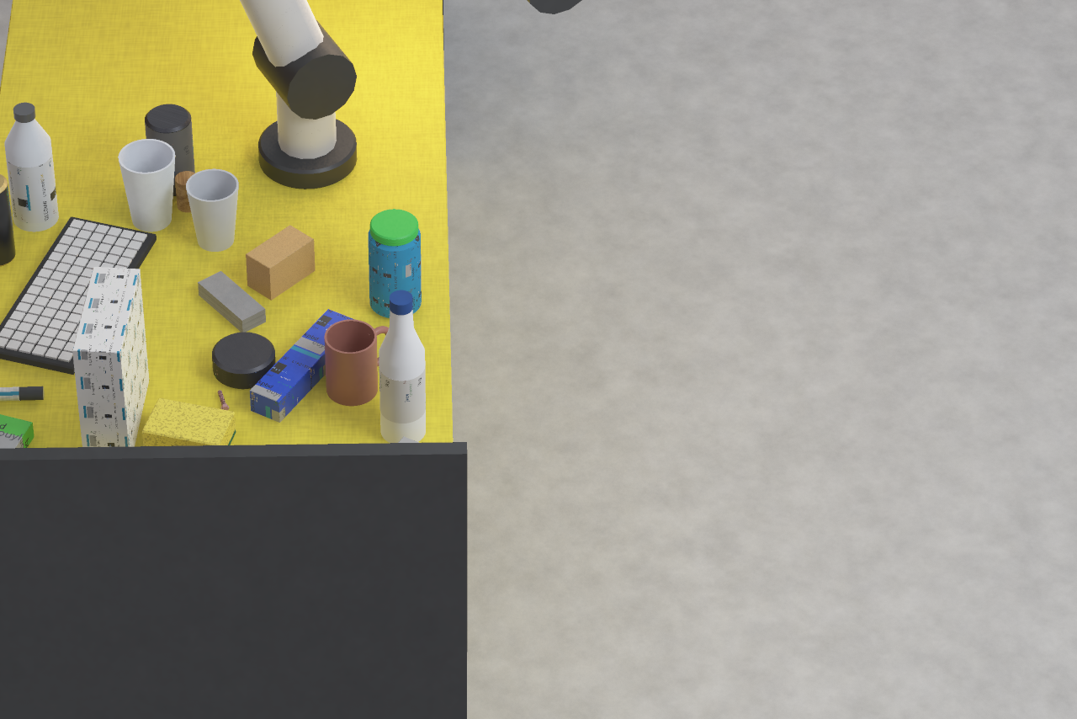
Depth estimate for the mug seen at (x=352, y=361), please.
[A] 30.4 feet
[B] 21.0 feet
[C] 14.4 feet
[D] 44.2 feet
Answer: [C]
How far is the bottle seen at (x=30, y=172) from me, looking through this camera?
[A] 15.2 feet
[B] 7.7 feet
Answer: [A]
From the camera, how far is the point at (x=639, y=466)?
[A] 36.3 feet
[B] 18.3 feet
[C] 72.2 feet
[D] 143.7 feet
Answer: [B]
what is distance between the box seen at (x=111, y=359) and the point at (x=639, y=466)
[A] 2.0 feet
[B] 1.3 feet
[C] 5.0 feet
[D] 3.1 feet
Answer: [C]
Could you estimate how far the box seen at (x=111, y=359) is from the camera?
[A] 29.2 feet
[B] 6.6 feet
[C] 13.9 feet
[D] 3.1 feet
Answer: [C]
